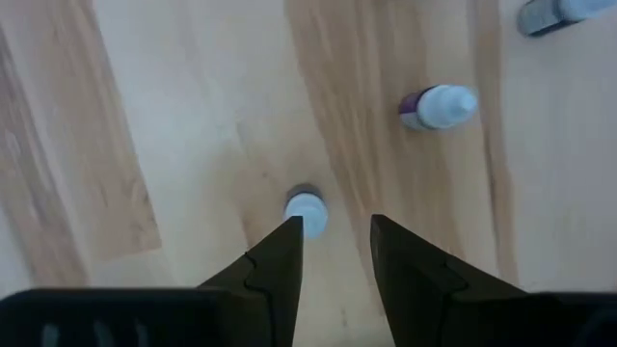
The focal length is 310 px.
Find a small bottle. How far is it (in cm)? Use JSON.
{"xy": [436, 109], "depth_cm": 12.6}
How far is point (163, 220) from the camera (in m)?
0.16
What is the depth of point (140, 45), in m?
0.15
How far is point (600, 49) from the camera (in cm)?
16.2
